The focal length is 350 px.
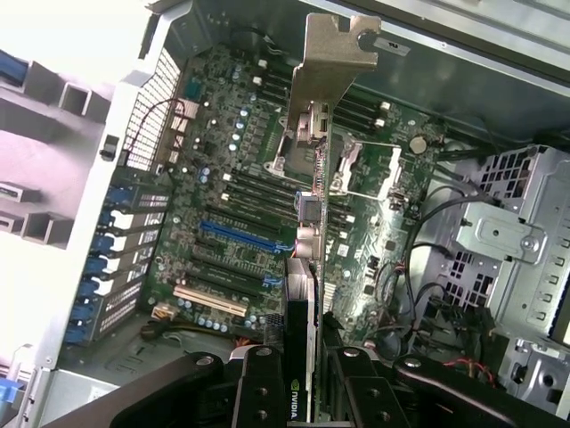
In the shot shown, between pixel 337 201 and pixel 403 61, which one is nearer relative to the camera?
pixel 403 61

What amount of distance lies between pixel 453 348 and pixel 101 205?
35.0 centimetres

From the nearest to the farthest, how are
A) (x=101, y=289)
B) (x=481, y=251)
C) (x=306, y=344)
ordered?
1. (x=306, y=344)
2. (x=101, y=289)
3. (x=481, y=251)

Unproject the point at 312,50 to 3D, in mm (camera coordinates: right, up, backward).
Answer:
(9, 53, -111)

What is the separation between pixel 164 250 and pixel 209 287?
6.9cm

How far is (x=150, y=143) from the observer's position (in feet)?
1.135

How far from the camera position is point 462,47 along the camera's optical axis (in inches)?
10.44

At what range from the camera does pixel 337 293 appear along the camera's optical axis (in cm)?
41.7

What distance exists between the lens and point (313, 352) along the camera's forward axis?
12.5cm

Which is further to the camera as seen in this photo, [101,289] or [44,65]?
[44,65]

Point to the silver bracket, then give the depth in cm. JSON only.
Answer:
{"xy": [331, 53], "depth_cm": 11.2}

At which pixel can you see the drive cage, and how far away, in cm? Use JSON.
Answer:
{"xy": [508, 242], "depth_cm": 33.9}

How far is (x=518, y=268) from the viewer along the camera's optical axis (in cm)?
34.2

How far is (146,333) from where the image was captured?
35.0 centimetres

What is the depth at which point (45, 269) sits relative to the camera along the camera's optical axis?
0.424 m

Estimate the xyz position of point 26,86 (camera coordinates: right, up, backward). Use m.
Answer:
(-0.279, 0.142, -0.375)

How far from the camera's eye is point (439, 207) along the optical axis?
14.73 inches

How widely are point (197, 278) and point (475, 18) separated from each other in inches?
18.29

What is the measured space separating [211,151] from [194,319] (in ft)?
0.649
